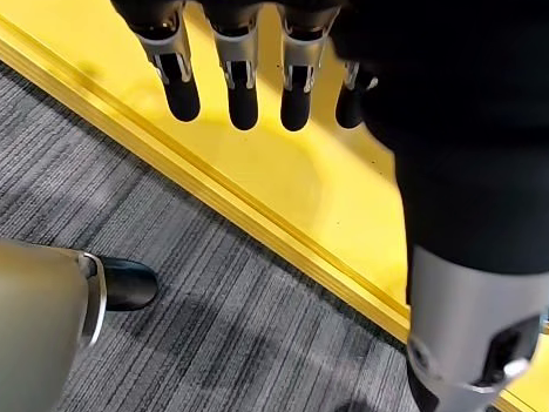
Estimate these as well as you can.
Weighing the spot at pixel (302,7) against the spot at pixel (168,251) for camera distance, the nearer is the spot at pixel (302,7).
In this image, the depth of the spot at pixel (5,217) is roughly 0.468m.
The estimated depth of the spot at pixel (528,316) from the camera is 0.060m.
